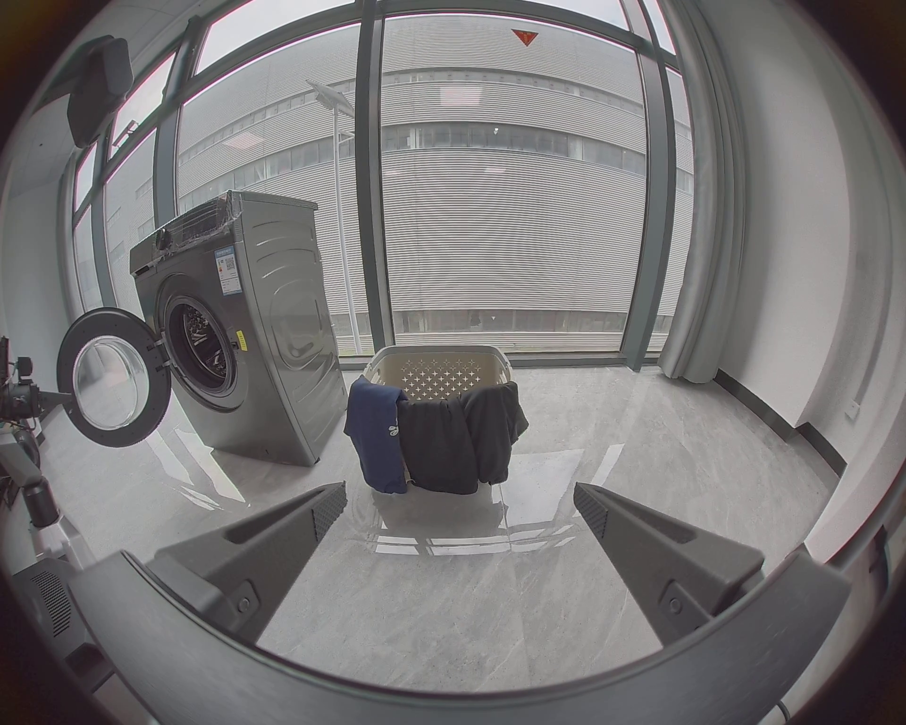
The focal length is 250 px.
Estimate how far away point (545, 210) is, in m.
1.061
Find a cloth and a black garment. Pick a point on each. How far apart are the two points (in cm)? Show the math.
Cloth: at (373, 426), depth: about 53.8 cm
Black garment: at (457, 442), depth: about 56.0 cm
Offset across the image: about 19.9 cm
Depth offset = 56.0 - 53.8 = 2.2 cm
Total distance = sqrt(offset across the image^2 + depth offset^2) = sqrt(19.9^2 + 2.2^2) = 20.0 cm
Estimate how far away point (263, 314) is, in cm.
51.4
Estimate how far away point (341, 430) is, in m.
0.911
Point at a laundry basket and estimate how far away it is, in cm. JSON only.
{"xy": [426, 371], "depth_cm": 79.4}
